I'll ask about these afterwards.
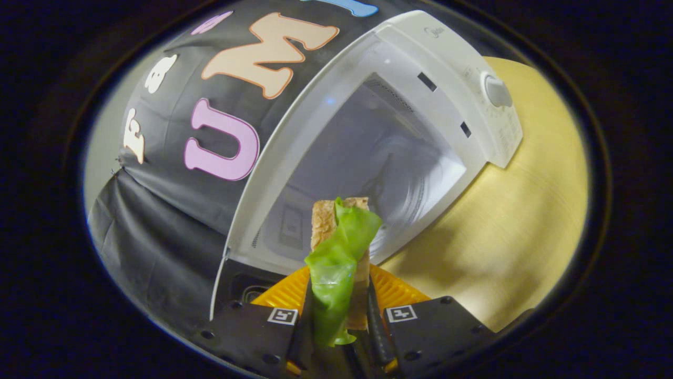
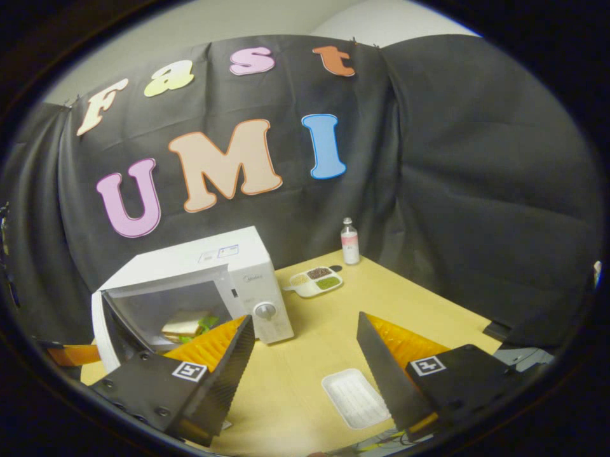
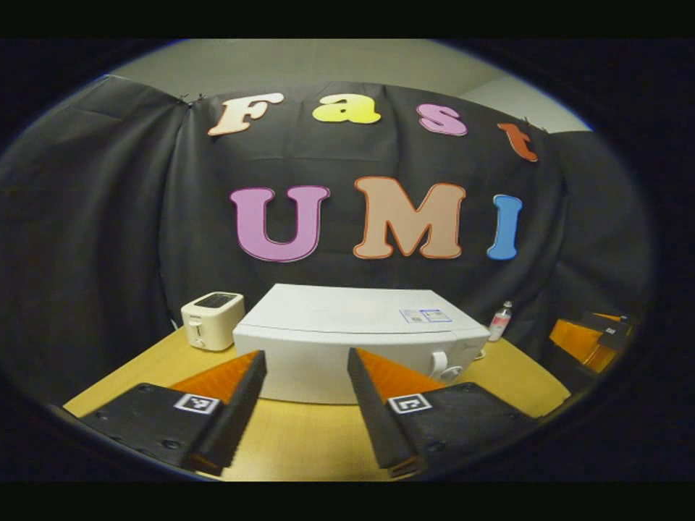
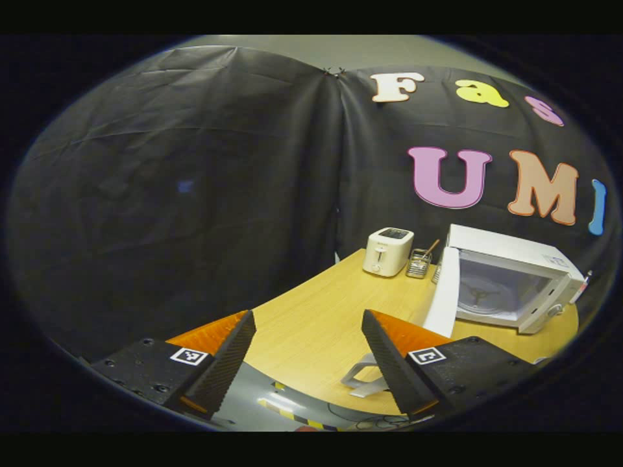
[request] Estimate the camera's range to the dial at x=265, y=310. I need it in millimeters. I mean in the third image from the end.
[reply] 362
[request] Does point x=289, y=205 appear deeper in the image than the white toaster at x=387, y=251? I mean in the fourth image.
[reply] Yes.
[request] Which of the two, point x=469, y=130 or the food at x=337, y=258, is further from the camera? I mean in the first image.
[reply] point x=469, y=130
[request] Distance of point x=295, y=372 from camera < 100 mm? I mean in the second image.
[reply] No.
